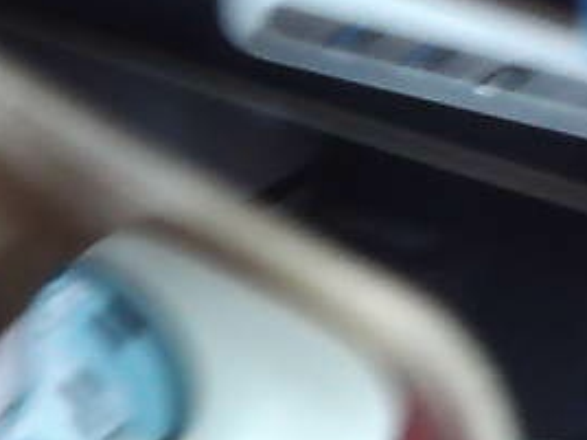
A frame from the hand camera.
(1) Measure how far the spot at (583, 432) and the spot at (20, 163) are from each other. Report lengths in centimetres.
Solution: 12.3
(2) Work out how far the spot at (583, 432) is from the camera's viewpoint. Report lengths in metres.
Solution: 0.204
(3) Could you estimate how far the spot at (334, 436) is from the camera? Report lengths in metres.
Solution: 0.147
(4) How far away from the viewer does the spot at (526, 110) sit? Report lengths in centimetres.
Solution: 15.8
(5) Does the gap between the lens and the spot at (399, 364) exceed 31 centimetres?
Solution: No
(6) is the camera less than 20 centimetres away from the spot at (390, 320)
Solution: Yes
